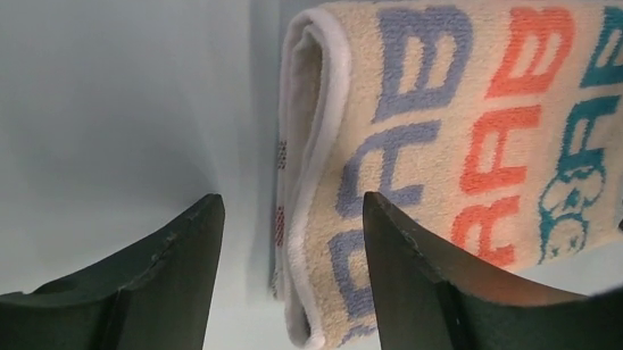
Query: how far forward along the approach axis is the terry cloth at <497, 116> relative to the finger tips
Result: 0.031 m
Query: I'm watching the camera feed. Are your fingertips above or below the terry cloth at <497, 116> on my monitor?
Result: Below
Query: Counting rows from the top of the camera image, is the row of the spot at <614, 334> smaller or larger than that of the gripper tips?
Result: Larger
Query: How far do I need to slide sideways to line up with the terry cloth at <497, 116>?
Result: Right 0.078 m
